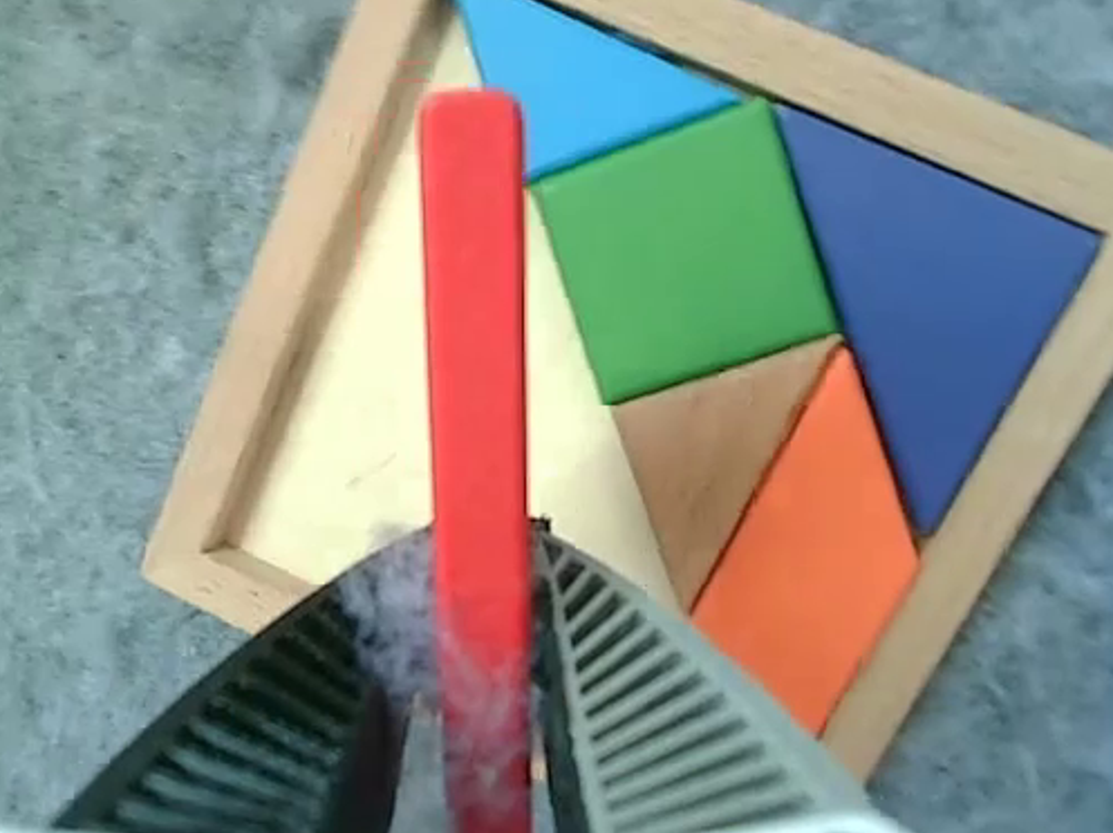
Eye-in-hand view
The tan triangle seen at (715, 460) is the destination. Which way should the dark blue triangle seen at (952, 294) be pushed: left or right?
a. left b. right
a
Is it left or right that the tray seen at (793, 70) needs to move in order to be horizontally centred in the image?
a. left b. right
a
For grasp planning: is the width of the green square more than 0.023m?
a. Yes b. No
a
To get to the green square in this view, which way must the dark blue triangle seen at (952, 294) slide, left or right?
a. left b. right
a
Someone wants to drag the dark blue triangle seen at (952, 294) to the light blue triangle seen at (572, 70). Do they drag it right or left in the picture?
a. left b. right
a
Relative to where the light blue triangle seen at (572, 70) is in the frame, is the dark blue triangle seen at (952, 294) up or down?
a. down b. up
a
